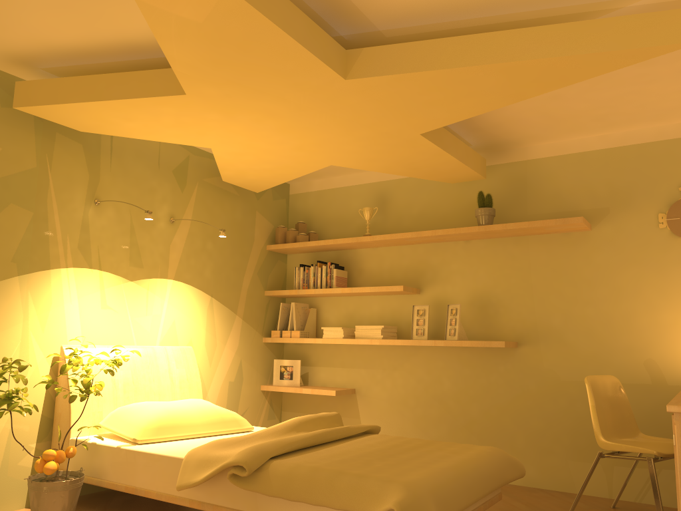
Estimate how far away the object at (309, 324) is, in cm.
501.3
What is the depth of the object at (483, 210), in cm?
426.7
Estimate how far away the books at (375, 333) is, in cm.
463.1
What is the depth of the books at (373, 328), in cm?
464.1
